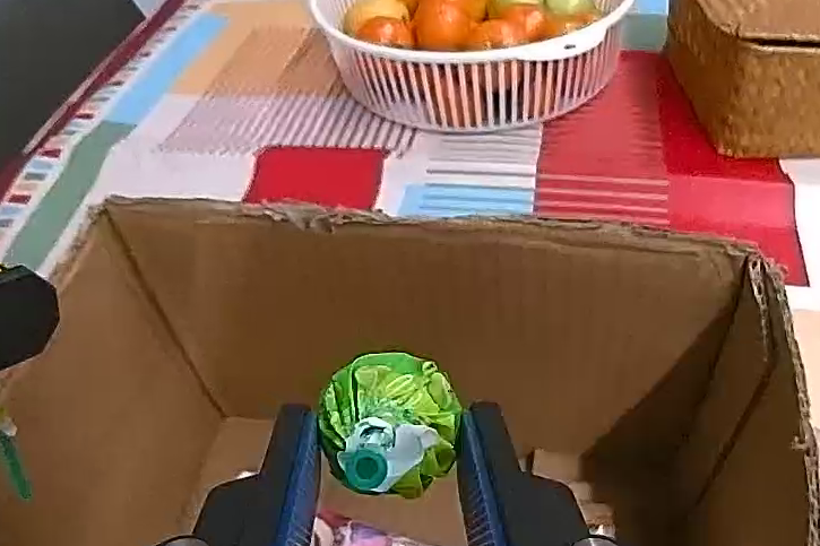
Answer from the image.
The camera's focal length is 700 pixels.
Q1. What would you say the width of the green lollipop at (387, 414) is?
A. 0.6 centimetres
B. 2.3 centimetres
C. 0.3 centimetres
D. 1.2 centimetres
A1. B

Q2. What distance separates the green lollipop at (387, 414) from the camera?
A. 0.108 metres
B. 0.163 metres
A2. A

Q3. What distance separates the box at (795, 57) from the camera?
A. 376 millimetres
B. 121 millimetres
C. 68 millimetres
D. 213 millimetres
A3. A

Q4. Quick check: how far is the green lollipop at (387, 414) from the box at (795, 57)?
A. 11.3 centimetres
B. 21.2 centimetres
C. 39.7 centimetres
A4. C

